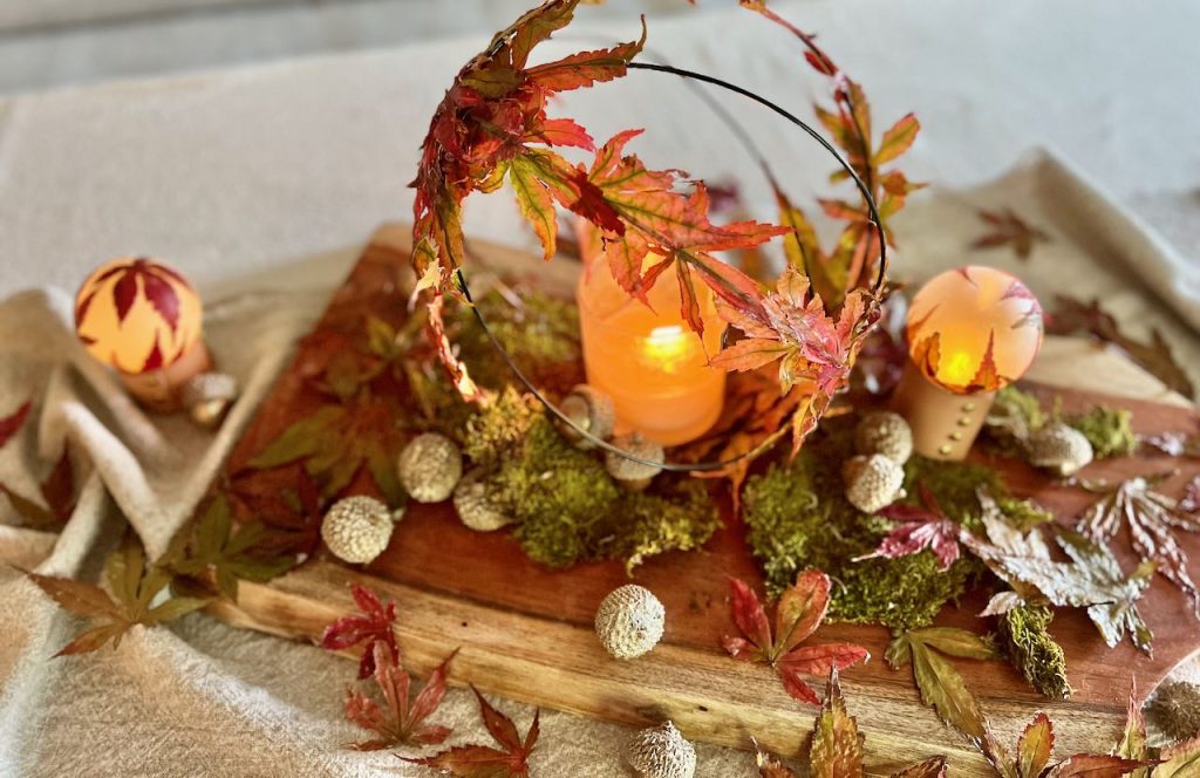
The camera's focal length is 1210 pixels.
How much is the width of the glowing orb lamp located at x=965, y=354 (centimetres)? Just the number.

4.9

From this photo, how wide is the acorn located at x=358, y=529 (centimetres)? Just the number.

2.7

